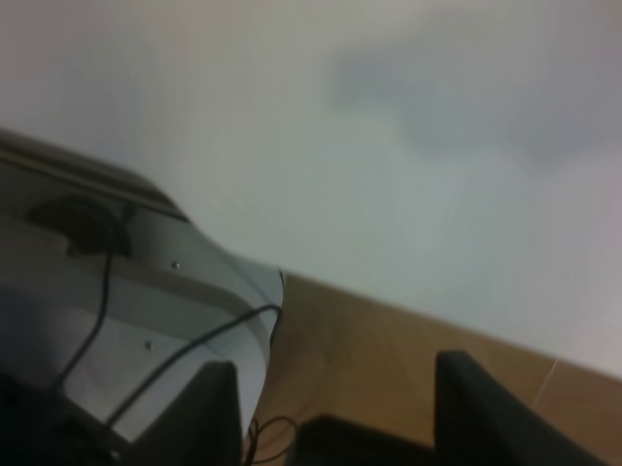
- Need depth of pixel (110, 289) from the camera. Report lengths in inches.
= 22.6
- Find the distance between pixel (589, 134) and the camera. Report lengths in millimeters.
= 289
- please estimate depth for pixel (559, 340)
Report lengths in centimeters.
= 32.1
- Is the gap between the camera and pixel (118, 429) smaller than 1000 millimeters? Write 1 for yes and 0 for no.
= 1
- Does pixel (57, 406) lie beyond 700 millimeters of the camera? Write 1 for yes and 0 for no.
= 0
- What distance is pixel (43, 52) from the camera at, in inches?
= 11.5
